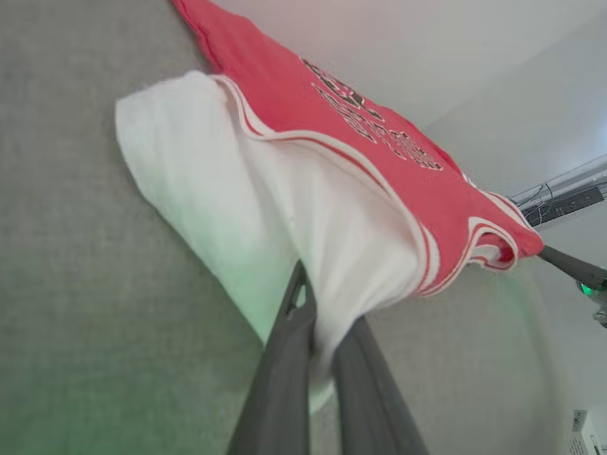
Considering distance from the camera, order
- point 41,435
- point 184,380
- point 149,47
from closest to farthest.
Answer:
point 41,435
point 184,380
point 149,47

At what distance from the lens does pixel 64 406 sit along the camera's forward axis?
10.7 cm

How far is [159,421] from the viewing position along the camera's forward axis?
12.1 centimetres

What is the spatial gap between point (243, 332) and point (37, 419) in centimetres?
8.0

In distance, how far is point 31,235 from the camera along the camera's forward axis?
0.124 metres

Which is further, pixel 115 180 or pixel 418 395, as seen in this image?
pixel 418 395

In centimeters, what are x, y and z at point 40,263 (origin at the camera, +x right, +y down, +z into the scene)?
(-10.1, 1.4, 12.1)

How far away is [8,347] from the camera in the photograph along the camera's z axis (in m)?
0.105

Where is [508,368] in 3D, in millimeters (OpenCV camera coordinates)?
(212, 147, 312)

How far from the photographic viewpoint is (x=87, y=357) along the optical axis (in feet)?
0.382

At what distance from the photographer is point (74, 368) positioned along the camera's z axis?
113mm

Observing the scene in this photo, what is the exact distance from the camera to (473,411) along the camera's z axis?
24.8cm

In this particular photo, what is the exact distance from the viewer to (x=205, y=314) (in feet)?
0.492

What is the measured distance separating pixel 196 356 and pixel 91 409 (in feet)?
0.133

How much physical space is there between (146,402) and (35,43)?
193mm

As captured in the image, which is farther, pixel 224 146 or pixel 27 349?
pixel 224 146

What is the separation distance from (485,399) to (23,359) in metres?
0.319

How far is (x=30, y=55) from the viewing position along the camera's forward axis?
0.525 ft

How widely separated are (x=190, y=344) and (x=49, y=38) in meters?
0.186

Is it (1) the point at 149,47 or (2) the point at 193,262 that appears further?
(1) the point at 149,47

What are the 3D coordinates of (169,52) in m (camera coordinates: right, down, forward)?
(-0.096, -0.125, 0.221)

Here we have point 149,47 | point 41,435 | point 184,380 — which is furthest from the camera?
point 149,47

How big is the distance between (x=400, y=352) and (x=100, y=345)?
18.0 cm
